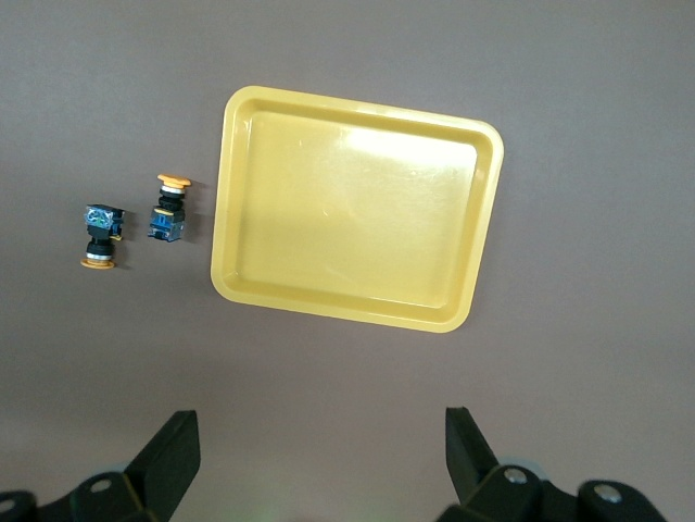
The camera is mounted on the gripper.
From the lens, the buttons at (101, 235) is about 0.527 m away.
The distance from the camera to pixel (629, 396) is 0.575 m.
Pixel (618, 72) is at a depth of 0.492 m.
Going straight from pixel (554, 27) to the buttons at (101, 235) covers 0.603 m.
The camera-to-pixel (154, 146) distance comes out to 0.529 m.
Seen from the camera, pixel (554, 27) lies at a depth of 0.485 m.
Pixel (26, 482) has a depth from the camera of 0.634 m.
